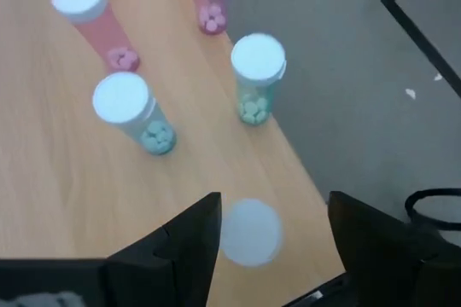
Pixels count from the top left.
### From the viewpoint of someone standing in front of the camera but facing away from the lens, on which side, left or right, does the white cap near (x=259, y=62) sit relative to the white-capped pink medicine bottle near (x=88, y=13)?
right

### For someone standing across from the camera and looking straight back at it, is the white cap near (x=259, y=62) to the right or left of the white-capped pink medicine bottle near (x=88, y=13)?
left

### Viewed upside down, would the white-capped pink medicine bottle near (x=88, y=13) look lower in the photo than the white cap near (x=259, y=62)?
yes

